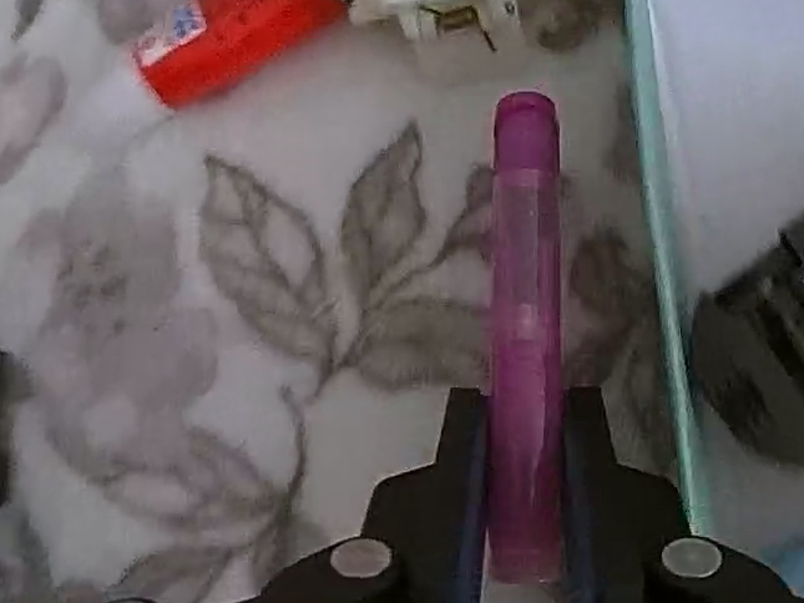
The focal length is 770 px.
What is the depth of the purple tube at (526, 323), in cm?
13.0
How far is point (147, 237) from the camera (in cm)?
16.4
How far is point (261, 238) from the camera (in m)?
0.159
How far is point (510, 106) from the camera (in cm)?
13.3
